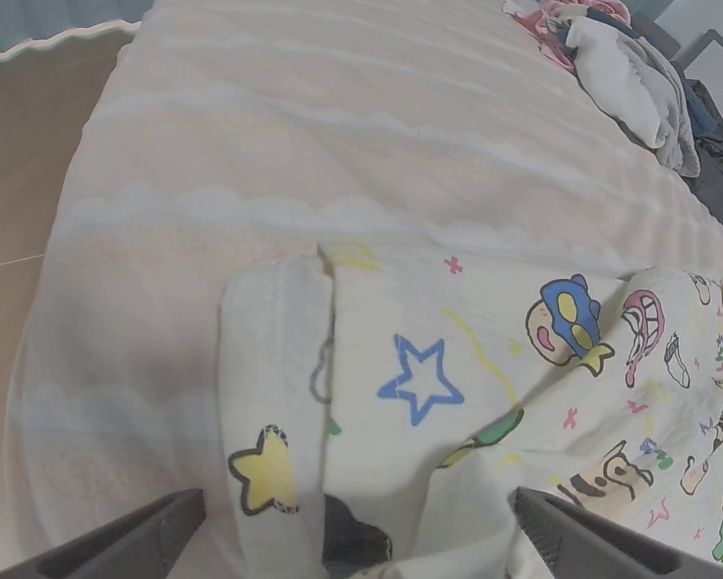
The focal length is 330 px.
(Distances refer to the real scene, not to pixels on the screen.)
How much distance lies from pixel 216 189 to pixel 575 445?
168mm

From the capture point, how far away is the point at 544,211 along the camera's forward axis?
0.602ft

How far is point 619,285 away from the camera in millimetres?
149

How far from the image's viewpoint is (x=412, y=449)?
0.278 ft

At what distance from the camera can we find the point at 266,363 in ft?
0.279

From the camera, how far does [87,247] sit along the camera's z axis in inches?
4.03

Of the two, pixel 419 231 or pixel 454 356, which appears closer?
pixel 454 356

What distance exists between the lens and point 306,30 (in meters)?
0.219

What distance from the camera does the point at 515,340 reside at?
0.367 ft

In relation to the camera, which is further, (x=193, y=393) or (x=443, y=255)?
(x=443, y=255)

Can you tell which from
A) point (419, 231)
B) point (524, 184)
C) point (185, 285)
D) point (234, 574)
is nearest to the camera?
point (234, 574)

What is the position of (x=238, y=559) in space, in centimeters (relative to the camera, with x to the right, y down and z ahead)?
(-3.4, 7.1, 6.8)

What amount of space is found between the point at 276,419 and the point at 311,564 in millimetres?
41

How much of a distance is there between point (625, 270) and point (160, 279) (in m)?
0.256

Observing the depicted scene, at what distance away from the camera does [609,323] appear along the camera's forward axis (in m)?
0.132

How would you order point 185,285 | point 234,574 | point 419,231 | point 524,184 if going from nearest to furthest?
point 234,574, point 185,285, point 419,231, point 524,184

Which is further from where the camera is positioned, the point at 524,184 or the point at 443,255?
the point at 524,184

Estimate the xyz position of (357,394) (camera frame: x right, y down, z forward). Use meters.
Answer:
(-0.001, 0.028, 0.084)

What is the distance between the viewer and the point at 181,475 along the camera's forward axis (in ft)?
0.245

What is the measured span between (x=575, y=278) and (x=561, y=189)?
0.095 meters

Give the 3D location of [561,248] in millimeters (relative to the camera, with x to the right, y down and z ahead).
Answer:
(112, -26, 171)

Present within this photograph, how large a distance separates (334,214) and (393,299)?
54 mm

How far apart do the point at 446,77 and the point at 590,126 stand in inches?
7.25
